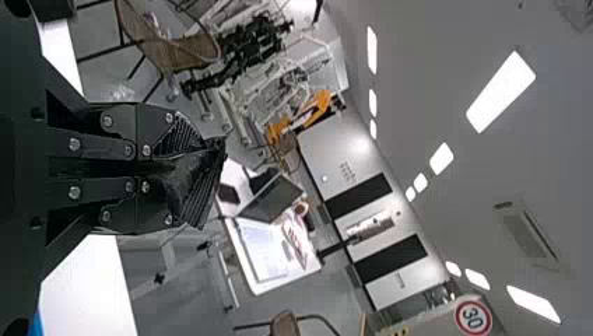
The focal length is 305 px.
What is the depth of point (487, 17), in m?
2.462
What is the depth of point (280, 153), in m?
4.597
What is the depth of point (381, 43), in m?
5.154
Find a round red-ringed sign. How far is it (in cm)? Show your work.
Position in the image: (474, 317)
Edge pixels: (455, 318), (491, 318)
Size in pixels = 491 - 455 = 36 px
Real size ≈ 45.3 cm
Distance = focal length · real size / size in pixels = 305 · 45.3 / 36 = 383.8 cm
